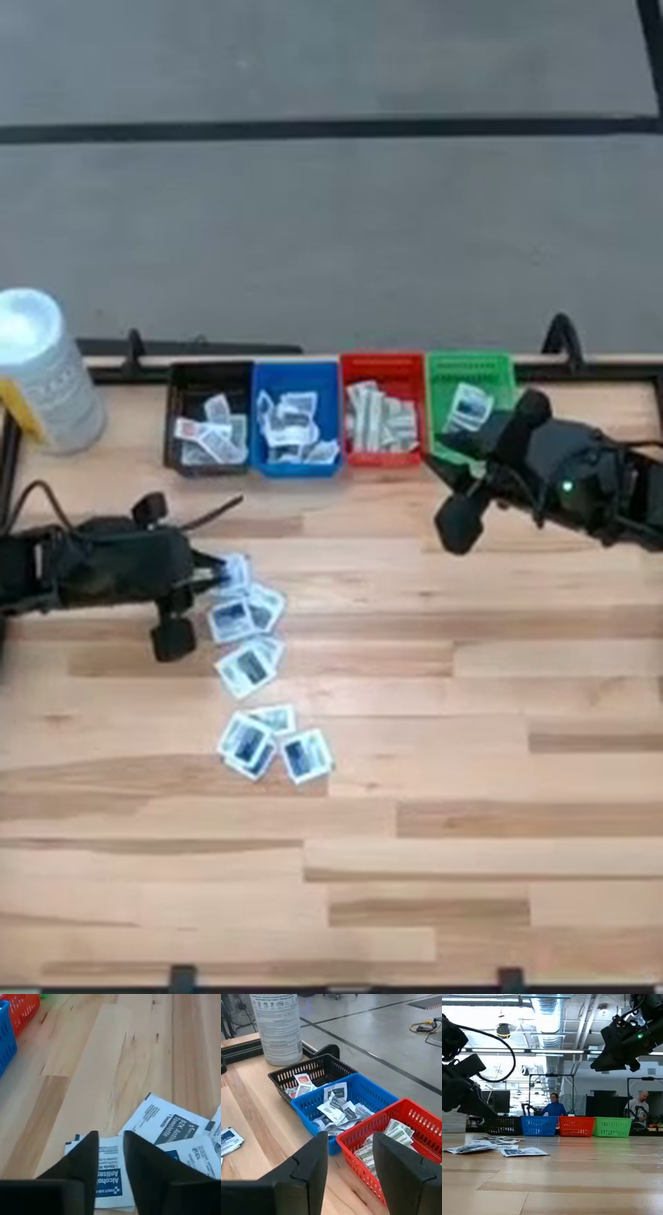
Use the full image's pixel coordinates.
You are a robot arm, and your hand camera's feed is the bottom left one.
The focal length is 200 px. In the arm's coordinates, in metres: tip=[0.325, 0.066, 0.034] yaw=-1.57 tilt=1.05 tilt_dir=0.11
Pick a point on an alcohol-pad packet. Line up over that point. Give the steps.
Alcohol-pad packet: at (107, 1174)
Where the gripper would land: (120, 1170)
Gap right in the image ≈ -0.009 m
Gap up in the image ≈ -0.002 m
Image right, in the arm's axes = (cos(yaw), sin(yaw)) = (cos(-1.57), sin(-1.57)) = (0.001, -1.000)
Image up, in the arm's axes = (-sin(yaw), cos(yaw)) = (1.000, 0.001)
Move = gap right * image right + gap up * image up = -0.009 * (0.001, -1.000) + (-0.002) * (1.000, 0.001) = (-0.002, 0.009) m
New position = tip + move = (0.325, 0.066) + (-0.002, 0.009) = (0.323, 0.075) m
Length of the move = sqrt((-0.002)^2 + 0.009^2) = 0.009 m
Lined up to begin with (within 0.02 m)? 0.009 < 0.02, so yes
